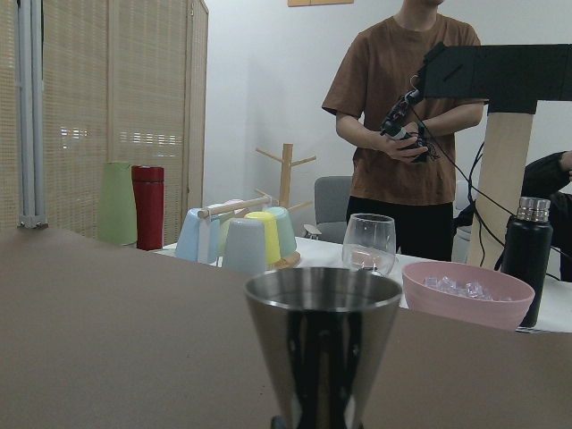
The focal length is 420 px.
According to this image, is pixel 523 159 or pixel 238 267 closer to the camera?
pixel 238 267

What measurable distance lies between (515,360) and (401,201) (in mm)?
1051

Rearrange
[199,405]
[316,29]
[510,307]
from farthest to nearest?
1. [316,29]
2. [510,307]
3. [199,405]

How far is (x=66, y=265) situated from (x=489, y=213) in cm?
89.5

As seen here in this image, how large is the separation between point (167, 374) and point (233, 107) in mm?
2486

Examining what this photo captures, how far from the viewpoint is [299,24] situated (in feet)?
8.053

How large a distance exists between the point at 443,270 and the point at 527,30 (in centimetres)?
196.6

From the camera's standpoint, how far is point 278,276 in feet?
0.511

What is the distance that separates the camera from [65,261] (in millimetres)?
588

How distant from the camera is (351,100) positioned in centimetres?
141.5

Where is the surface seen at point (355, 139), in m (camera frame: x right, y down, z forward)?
(0.230, -0.257, 1.389)

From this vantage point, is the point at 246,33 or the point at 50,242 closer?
the point at 50,242

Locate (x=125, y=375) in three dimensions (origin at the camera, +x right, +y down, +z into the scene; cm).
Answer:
(-12.7, 12.5, 32.7)

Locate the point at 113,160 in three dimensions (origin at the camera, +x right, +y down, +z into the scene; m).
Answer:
(-0.648, -0.211, 1.554)

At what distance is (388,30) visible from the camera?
1352 mm

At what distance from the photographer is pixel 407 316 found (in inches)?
18.92

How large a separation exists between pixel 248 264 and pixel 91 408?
390mm

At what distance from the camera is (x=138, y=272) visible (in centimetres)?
56.9

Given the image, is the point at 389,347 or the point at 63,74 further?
the point at 63,74

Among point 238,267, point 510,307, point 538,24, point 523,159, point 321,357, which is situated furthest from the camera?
point 538,24

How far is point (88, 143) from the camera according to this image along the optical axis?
1431mm

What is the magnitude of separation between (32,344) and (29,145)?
481mm

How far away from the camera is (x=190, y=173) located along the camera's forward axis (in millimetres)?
2003
